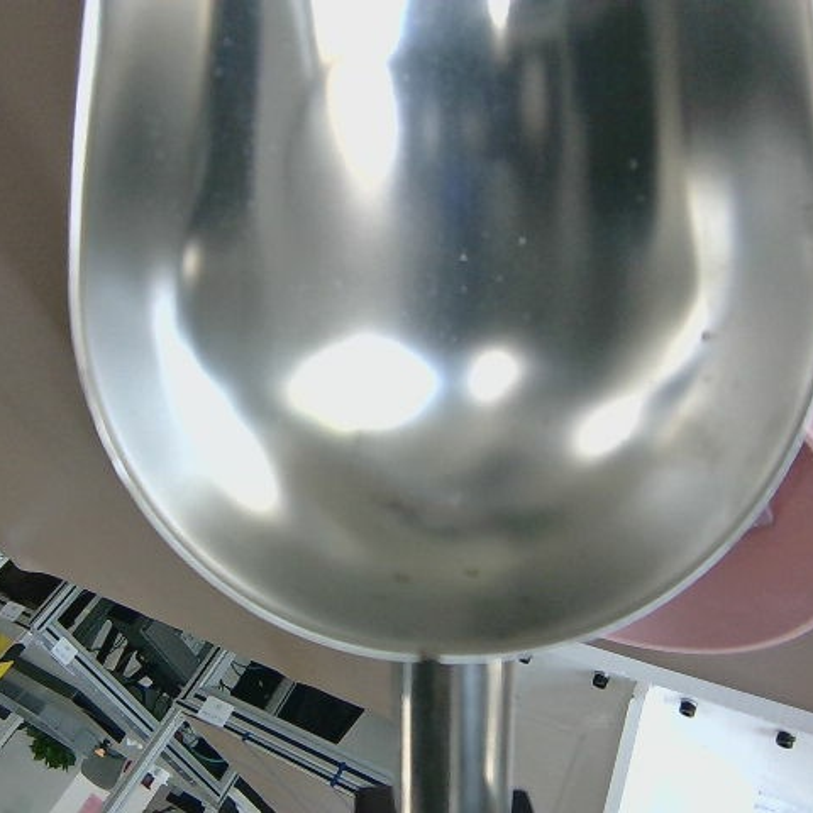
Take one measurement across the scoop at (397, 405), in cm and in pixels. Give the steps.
Physical size ≈ 9.5 cm
Edges: (90, 405), (810, 405)
Size in pixels = 810 - 90 = 720 px
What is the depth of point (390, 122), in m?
0.115
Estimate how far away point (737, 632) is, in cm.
32.3
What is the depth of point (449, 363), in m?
0.115
